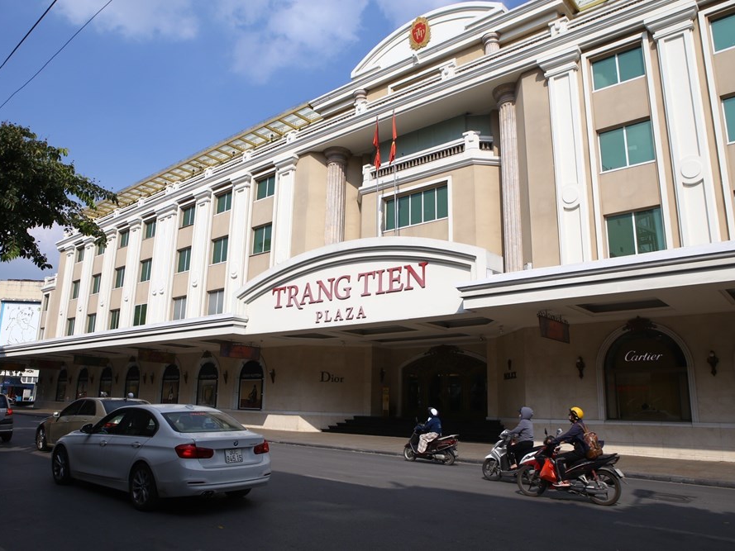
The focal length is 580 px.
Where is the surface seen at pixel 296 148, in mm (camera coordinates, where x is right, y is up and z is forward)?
(-3609, 6449, 29114)

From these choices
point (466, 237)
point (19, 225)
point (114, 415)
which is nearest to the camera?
point (114, 415)

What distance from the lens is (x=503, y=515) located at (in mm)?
8358

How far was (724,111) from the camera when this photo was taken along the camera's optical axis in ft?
57.6

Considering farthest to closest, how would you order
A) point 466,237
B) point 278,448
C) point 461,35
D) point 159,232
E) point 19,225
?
point 159,232 → point 461,35 → point 466,237 → point 278,448 → point 19,225

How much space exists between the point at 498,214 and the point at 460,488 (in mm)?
14048

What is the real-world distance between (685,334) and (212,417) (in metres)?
13.8

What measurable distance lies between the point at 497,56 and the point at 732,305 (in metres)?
13.2

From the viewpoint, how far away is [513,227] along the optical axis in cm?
2131

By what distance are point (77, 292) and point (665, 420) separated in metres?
40.2

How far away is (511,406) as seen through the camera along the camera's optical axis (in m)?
21.0

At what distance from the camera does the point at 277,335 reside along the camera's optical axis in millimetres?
23844

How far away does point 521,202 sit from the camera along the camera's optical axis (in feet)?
70.5

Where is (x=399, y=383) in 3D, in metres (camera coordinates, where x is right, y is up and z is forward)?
(1.48, -5.01, 26.71)

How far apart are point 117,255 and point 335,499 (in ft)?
114

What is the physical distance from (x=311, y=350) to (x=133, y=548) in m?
20.2

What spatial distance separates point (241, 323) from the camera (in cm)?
2370

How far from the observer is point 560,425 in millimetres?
18155

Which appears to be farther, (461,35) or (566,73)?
(461,35)

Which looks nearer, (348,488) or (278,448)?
(348,488)

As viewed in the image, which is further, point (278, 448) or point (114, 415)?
point (278, 448)

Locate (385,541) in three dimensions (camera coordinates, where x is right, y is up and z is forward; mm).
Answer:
(208, -3070, 6651)

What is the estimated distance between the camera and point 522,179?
845 inches
